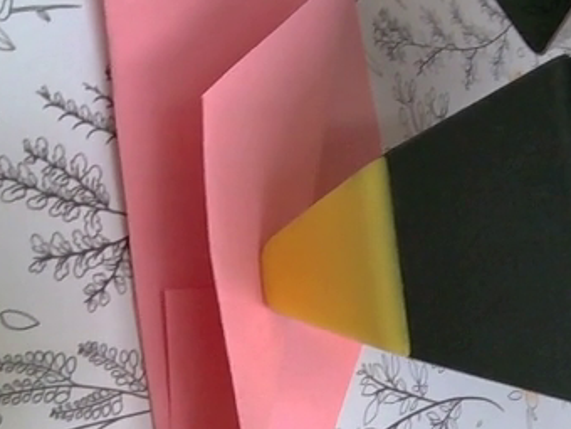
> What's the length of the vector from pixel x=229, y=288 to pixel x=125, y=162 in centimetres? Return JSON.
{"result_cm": 3}
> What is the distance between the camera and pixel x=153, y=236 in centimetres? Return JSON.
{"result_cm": 14}
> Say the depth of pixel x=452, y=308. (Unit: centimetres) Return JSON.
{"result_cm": 11}
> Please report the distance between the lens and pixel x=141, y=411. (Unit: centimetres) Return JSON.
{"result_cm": 13}
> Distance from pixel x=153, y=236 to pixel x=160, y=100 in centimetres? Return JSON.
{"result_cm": 3}
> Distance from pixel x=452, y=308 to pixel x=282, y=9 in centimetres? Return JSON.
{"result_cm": 10}
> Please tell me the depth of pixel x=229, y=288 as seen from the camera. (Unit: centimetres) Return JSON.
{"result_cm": 13}
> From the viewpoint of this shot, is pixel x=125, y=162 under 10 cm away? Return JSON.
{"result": false}
